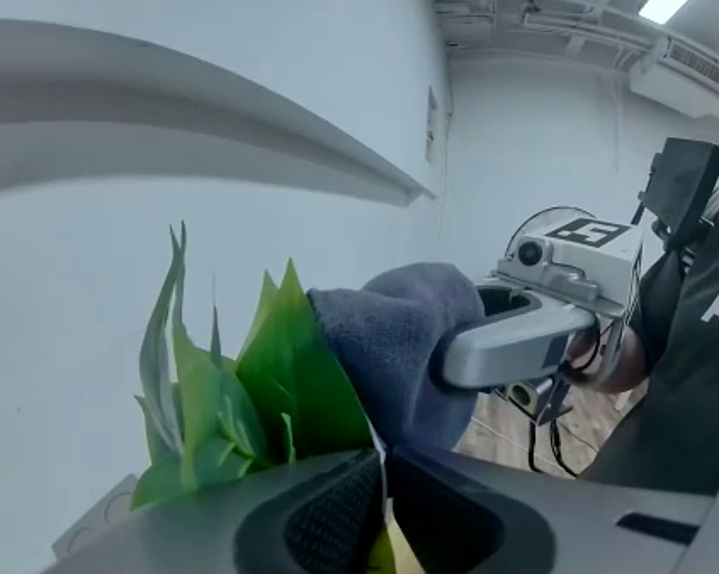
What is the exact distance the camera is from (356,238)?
128.7 centimetres

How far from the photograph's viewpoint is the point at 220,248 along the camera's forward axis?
1.927ft

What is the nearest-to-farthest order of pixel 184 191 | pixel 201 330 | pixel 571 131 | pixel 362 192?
1. pixel 184 191
2. pixel 201 330
3. pixel 362 192
4. pixel 571 131

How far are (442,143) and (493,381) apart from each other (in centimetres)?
279.7

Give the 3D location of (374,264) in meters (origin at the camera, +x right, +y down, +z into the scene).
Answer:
(0.093, -0.142, 1.583)

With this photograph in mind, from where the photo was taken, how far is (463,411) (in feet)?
0.392

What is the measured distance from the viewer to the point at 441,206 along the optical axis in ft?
8.626

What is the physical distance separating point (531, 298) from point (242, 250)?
66.2cm

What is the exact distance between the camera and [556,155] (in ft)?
6.612

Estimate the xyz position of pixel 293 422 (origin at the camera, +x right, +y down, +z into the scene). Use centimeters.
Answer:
(-3.0, 5.8, 10.2)

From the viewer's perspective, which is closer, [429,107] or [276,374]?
[276,374]

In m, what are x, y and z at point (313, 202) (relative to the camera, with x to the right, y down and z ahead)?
(-0.165, -0.303, 0.918)

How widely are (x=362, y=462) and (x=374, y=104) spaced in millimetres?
1105

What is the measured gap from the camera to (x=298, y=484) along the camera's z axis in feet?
0.208

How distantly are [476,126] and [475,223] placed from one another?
1.033 m

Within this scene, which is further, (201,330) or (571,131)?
(571,131)

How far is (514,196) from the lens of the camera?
2.276m

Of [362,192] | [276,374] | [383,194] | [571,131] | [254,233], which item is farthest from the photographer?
[571,131]

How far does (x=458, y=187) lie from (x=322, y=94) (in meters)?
2.309

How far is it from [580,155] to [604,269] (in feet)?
9.670

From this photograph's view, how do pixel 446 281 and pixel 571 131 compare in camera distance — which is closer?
pixel 446 281

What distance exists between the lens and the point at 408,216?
211.8 centimetres

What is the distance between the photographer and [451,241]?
8.654ft
